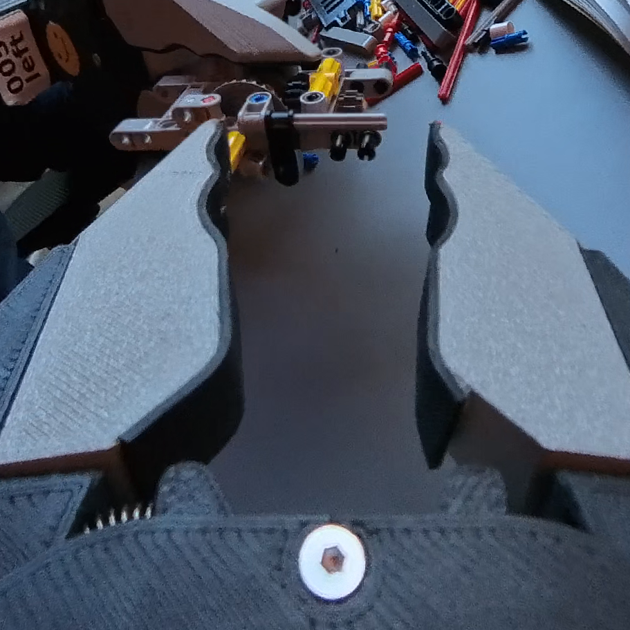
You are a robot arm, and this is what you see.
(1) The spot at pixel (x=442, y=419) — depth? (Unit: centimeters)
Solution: 7.8 centimeters
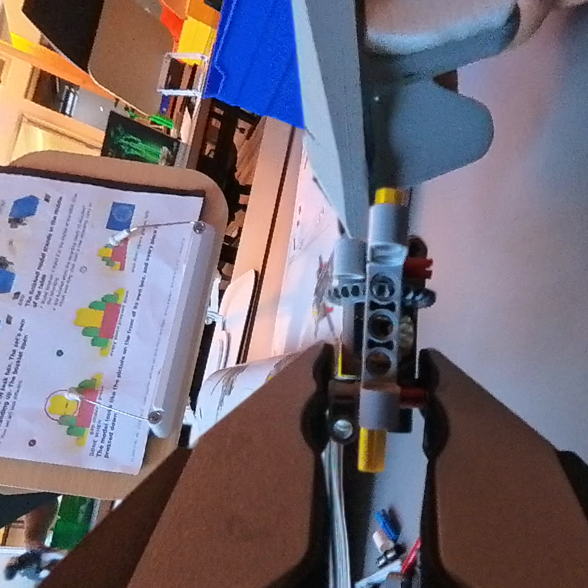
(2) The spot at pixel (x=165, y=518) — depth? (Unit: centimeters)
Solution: 7.9 centimeters
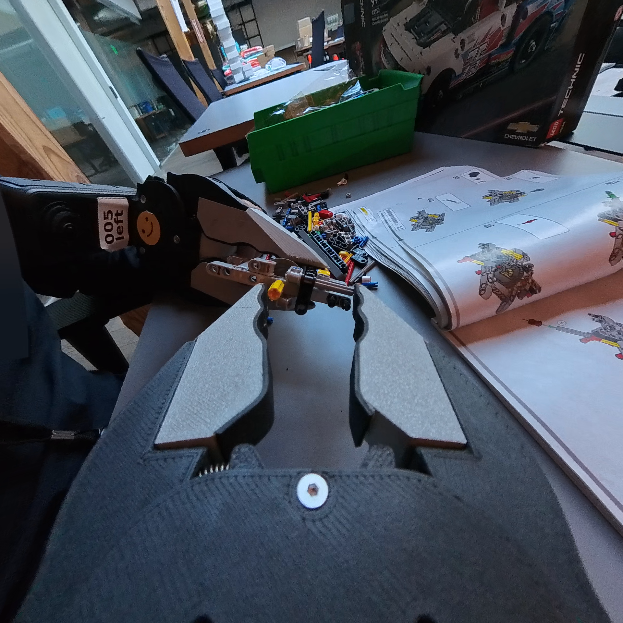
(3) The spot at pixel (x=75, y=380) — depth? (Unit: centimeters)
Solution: 26.9 centimeters
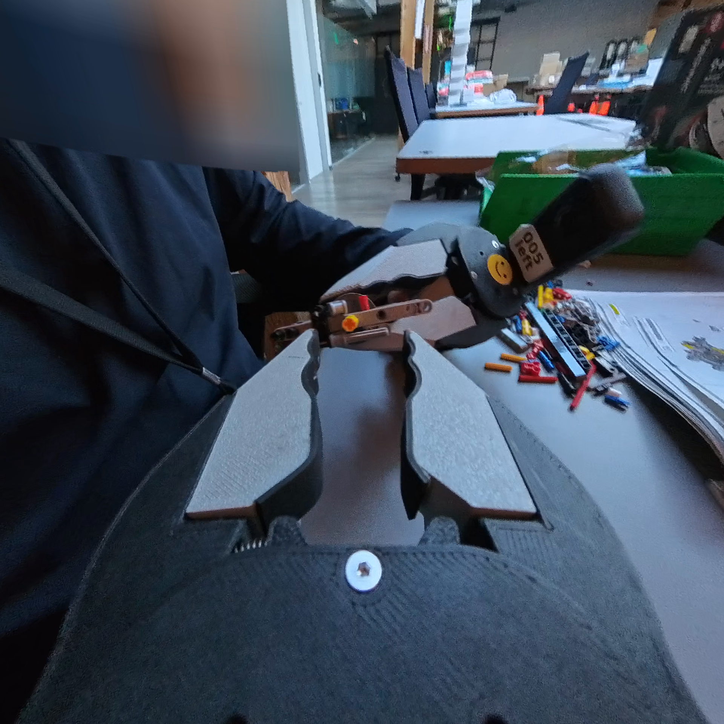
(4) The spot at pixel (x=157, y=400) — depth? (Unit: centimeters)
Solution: 21.8 centimeters
